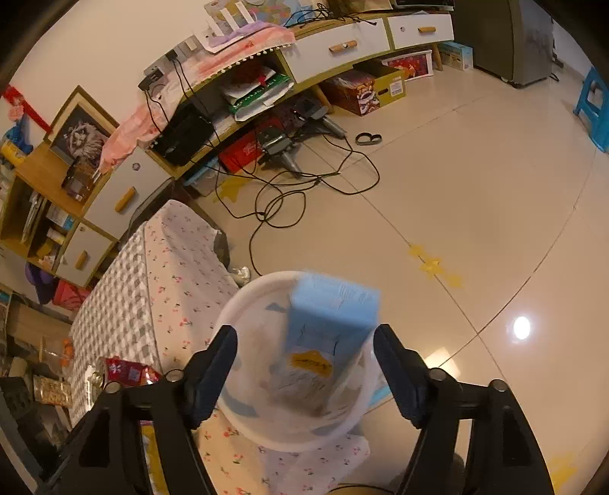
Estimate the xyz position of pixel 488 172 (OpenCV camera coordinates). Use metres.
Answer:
(0.537, -0.281, 0.494)

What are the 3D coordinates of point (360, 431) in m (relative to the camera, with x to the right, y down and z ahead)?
(0.114, 0.342, 0.396)

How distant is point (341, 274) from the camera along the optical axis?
1.807 ft

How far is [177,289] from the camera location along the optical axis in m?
0.30

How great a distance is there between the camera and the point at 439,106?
655 millimetres

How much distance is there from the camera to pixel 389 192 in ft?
1.93

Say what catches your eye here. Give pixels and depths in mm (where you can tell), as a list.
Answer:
- white bin [244, 419]: 209 mm
- blue milk carton [329, 324]

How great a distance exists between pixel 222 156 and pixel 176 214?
1.462 feet

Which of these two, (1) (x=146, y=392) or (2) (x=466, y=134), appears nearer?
(1) (x=146, y=392)

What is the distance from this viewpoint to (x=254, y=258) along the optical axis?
0.67 meters

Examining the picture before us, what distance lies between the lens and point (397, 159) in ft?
2.04

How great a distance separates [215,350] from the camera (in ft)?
0.30

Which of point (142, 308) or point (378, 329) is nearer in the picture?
point (378, 329)

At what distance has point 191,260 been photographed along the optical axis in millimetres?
394

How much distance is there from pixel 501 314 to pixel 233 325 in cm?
52.6

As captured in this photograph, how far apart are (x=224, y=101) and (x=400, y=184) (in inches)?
29.50

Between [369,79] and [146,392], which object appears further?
[369,79]

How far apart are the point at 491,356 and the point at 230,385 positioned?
49.4 centimetres
